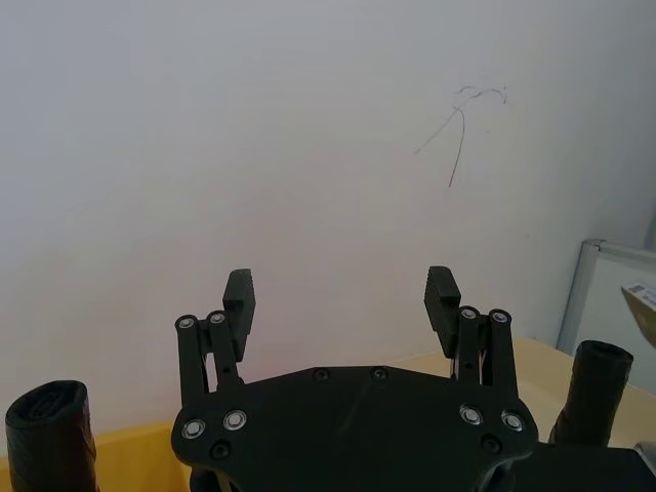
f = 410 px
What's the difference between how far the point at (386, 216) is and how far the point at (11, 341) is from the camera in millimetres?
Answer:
176 millimetres
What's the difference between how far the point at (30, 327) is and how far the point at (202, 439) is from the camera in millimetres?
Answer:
249 millimetres
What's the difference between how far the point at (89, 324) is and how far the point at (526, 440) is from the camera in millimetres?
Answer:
276 millimetres
